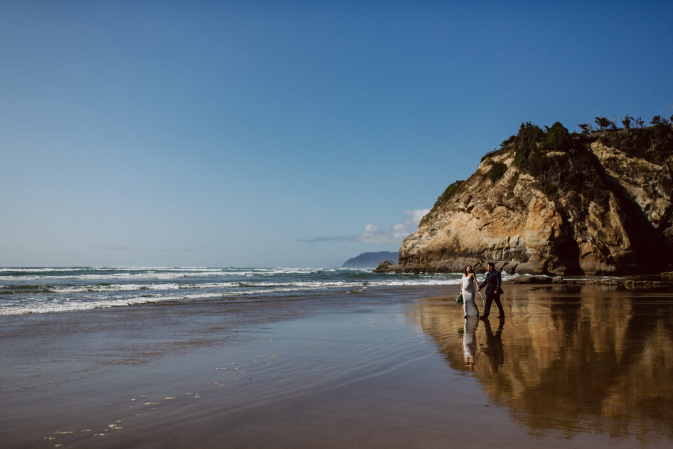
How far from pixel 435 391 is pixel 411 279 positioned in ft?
116

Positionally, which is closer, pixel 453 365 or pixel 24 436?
pixel 24 436

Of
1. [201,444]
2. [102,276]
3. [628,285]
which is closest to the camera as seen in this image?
[201,444]

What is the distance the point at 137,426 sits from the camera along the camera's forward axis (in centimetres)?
391

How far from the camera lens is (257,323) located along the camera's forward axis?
11.3 meters

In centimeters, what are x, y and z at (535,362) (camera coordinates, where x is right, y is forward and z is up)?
(282, 627, -196)

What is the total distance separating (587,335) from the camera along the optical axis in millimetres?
8438

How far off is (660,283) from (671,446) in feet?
90.2

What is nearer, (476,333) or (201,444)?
(201,444)

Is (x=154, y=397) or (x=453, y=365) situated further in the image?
(x=453, y=365)

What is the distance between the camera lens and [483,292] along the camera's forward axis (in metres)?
21.9

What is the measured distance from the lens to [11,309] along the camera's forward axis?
48.5 feet

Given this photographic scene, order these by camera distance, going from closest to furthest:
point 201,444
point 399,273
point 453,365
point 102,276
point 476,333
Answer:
point 201,444 → point 453,365 → point 476,333 → point 102,276 → point 399,273

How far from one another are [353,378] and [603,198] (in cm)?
4609

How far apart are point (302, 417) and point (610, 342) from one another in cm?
610

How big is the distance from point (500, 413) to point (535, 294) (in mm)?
18413

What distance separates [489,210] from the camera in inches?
1997

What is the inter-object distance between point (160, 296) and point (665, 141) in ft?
187

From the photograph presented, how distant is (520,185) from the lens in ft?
160

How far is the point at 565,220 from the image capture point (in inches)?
1704

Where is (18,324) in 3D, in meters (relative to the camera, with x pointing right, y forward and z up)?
(-8.20, 11.40, -2.57)

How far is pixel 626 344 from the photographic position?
7.42m

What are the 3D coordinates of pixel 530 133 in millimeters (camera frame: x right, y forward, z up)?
(23407, 53531, 11048)
